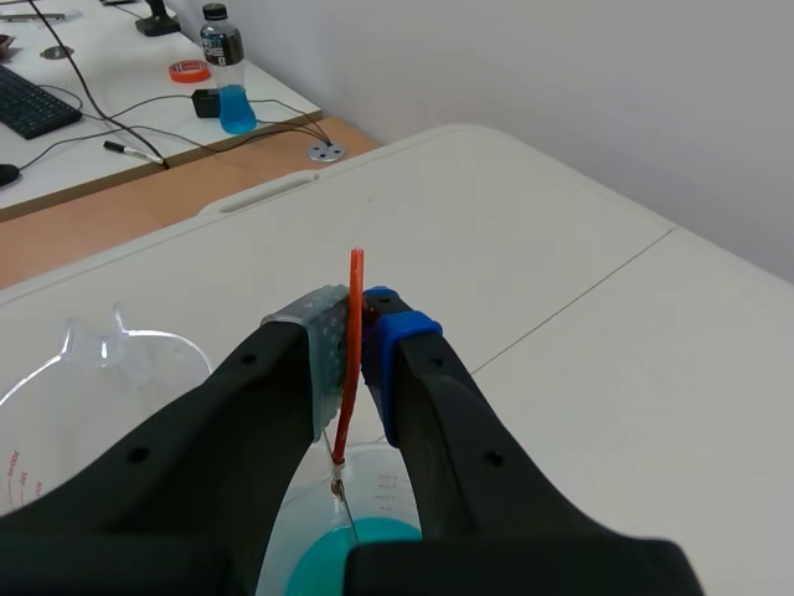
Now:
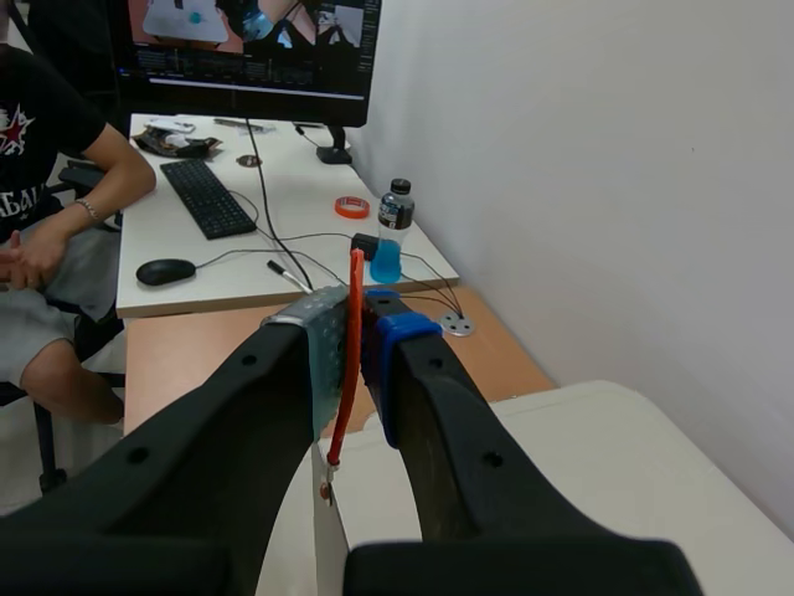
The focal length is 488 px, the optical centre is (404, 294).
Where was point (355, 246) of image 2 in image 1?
[198, 104]
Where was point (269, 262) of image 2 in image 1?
[106, 143]
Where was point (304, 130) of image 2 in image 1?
[119, 6]
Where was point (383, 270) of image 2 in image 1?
[234, 119]
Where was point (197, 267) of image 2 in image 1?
[21, 168]
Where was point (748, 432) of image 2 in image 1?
[599, 139]
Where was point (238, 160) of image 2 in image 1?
[43, 54]
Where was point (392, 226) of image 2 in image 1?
[223, 62]
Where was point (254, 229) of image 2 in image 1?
[80, 116]
